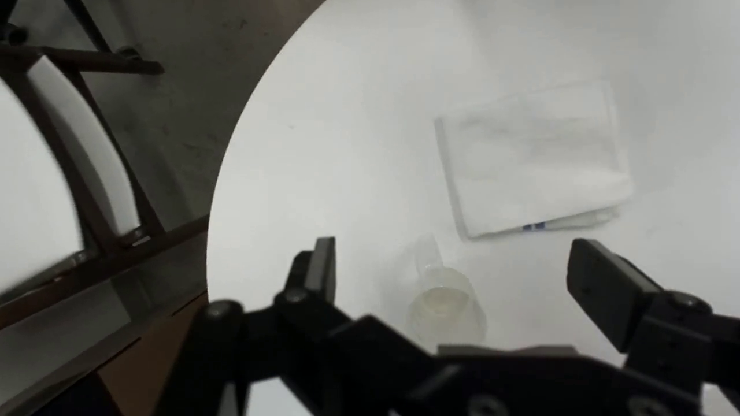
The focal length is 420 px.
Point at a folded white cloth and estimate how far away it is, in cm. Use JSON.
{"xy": [532, 162], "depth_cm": 46.0}
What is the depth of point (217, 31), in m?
1.341
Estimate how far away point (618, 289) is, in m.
0.129
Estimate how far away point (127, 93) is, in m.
1.429
